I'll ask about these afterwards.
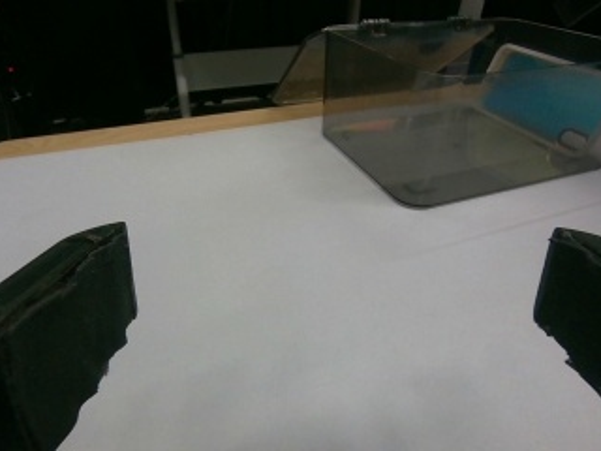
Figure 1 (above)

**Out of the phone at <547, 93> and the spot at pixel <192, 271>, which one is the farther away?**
The phone at <547, 93>

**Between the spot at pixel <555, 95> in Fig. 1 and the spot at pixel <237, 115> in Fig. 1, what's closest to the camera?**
The spot at pixel <555, 95> in Fig. 1

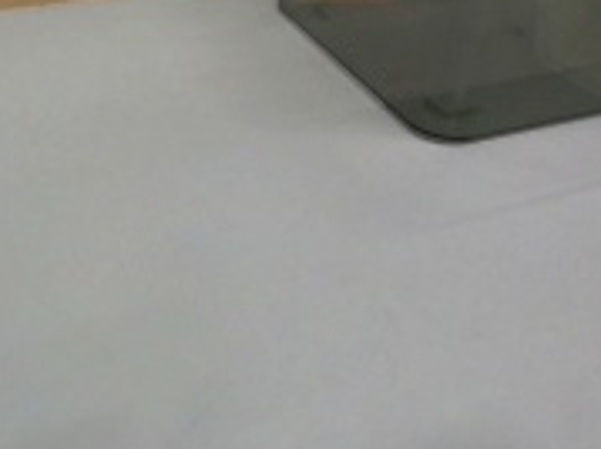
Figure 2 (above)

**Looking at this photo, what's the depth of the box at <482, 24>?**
27.9 centimeters

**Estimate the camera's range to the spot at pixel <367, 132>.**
31.6 centimeters

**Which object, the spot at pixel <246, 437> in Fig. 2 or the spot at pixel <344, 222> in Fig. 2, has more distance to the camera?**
The spot at pixel <344, 222> in Fig. 2

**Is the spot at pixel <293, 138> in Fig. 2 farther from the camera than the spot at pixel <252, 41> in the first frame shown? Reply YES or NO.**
NO

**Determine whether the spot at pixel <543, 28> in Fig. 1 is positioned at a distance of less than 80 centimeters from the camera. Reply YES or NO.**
YES

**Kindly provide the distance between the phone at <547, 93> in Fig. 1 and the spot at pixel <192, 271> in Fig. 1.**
27.2 centimeters

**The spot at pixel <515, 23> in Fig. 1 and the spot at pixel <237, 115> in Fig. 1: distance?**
32.0 centimeters

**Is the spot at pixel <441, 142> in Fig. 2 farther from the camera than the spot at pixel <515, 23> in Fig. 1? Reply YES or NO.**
NO

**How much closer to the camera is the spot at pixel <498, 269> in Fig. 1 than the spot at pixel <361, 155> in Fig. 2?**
4.8 centimeters

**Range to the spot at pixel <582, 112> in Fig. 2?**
33.7 centimeters

